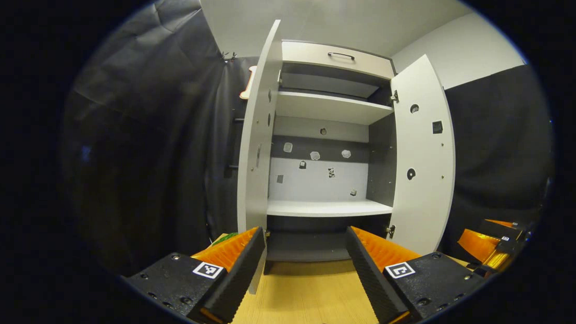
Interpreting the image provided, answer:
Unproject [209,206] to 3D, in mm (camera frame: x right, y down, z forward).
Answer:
(-478, 301, 898)

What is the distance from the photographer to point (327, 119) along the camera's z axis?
0.773 meters

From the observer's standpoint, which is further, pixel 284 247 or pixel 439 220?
pixel 284 247

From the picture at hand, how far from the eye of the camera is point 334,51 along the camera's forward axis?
525 millimetres

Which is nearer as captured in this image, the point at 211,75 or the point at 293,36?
the point at 211,75

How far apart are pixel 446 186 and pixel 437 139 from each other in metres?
0.143

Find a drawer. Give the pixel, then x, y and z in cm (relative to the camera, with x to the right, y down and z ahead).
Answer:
(337,58), at (18.5, -47.1, 52.2)

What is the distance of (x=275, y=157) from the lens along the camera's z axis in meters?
0.801

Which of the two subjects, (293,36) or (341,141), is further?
(293,36)

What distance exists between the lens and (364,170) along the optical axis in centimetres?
79.1

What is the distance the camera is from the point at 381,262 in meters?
0.075

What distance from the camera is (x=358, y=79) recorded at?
1.934ft

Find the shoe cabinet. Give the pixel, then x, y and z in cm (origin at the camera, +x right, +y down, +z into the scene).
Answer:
(329,175), at (20.4, 7.6, 80.4)

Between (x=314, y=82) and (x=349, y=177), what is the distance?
21.96 inches

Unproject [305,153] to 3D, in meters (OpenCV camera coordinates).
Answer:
(0.084, -0.044, 0.804)

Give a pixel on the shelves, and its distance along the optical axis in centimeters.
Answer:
[329,208], 58.9 centimeters

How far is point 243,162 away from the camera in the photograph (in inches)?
10.57

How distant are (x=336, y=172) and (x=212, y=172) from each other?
69.3cm

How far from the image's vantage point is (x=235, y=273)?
0.244 ft

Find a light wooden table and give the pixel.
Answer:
(305,299)

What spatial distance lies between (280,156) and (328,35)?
1.891 meters
